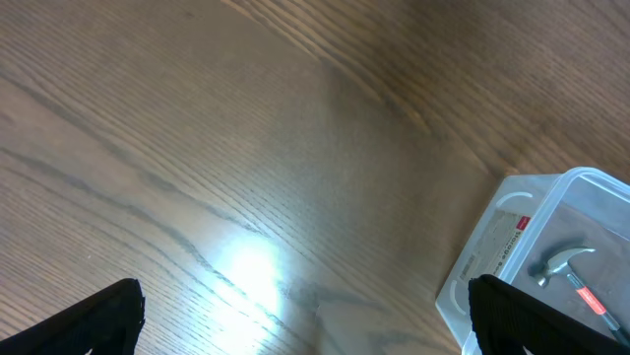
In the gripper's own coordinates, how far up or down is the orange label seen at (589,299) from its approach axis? down 19.0 centimetres
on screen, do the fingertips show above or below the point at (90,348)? above
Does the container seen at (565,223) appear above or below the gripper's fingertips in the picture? above
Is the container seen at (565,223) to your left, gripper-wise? no
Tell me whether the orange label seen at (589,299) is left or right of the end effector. right
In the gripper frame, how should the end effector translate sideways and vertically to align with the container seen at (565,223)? right 26.5 centimetres / down 11.9 centimetres
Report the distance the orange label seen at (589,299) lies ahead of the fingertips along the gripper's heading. 17.5 centimetres
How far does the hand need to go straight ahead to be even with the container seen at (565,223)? 21.2 centimetres
